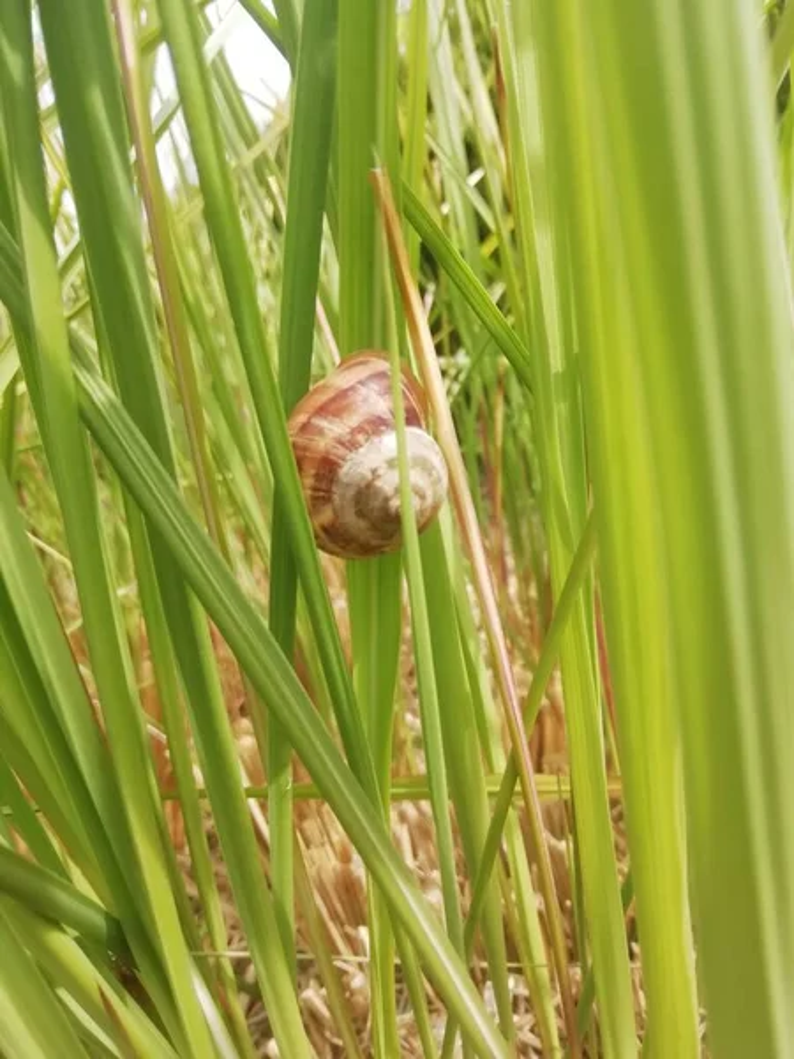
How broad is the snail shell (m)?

About 0.030 m, judging by the image.

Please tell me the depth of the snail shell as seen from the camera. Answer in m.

Close to 0.213 m.

